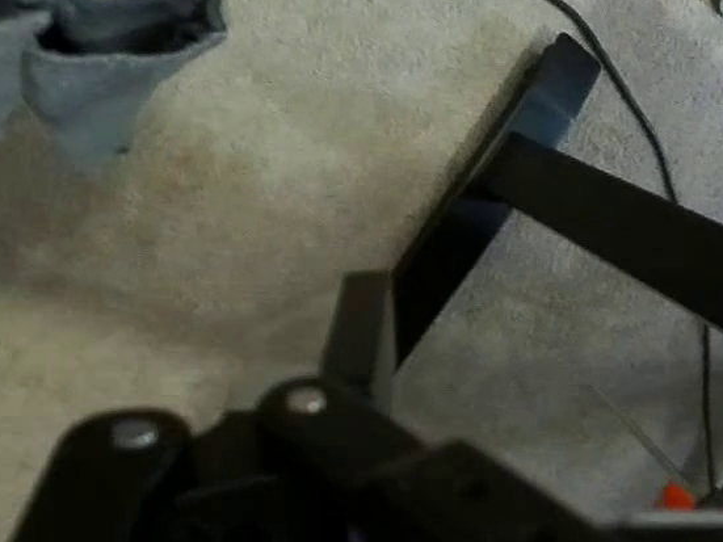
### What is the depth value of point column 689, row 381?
~1505 millimeters

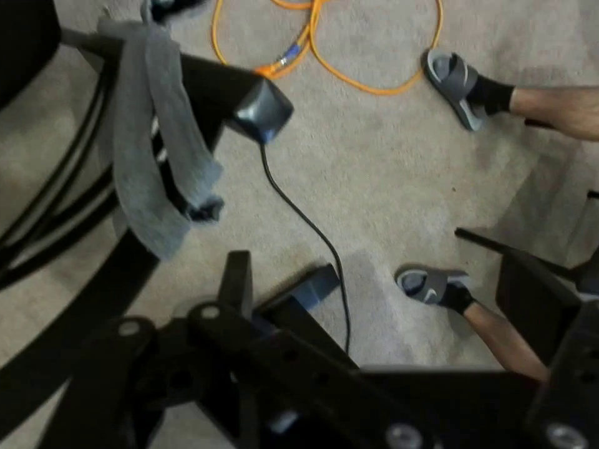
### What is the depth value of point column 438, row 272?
~1444 millimeters

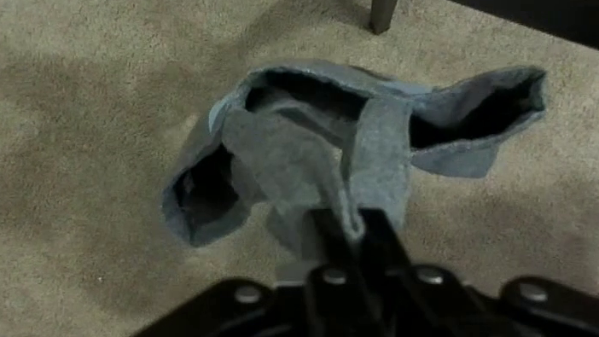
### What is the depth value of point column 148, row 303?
~1194 millimeters

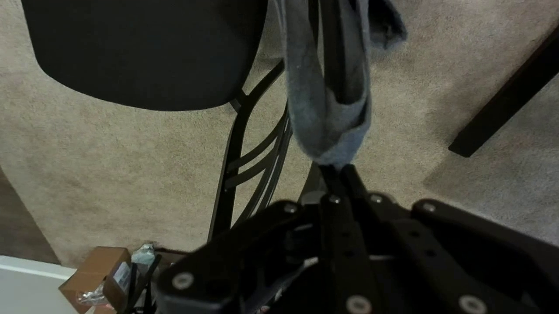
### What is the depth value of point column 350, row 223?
~104 millimeters

